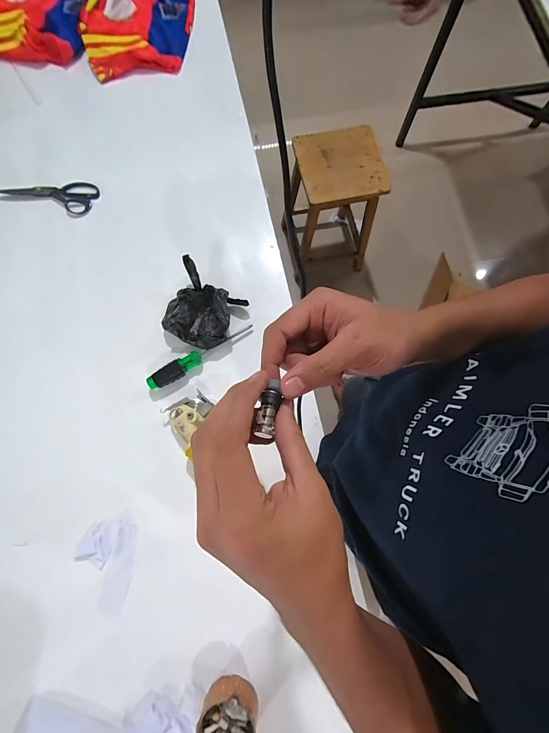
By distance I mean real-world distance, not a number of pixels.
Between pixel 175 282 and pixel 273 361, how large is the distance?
0.515 meters

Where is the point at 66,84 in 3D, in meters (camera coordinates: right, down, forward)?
(-0.512, -0.694, 0.806)

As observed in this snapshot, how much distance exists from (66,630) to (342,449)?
0.523m

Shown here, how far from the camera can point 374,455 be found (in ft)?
1.245

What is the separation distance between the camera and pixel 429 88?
144.5 centimetres

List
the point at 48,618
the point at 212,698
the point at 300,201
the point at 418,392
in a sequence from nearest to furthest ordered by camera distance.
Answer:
the point at 418,392 → the point at 212,698 → the point at 48,618 → the point at 300,201

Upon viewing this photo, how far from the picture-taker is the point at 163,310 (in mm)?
667

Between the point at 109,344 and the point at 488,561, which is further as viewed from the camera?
the point at 109,344

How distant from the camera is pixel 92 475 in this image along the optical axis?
0.604 metres

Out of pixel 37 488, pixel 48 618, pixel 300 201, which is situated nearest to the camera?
pixel 48 618

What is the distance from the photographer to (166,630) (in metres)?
0.528

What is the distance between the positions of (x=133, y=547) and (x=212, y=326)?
1.339 ft

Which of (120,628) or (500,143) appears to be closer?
(120,628)

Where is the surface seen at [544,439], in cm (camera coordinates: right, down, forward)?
(17.7, 4.8, 21.5)

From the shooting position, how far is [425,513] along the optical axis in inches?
10.56

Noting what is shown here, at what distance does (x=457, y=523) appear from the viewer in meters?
0.250

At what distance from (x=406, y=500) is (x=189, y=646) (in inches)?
18.85

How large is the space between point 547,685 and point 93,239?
92.0 cm

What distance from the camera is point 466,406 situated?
0.974 feet

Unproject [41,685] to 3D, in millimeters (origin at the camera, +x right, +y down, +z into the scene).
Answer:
(-357, 488, 501)

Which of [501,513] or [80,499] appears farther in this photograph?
[80,499]

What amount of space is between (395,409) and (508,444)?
14.1cm

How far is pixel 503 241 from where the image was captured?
1798 mm
